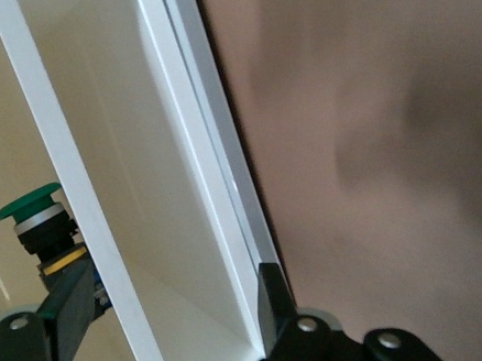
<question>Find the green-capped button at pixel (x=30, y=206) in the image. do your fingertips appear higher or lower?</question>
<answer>lower</answer>
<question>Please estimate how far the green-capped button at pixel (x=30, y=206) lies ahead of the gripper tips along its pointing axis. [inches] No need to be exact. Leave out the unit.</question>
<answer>3</answer>
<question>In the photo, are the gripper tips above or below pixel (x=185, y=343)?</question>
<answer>above</answer>
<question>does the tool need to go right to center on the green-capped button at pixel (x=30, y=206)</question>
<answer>nope</answer>
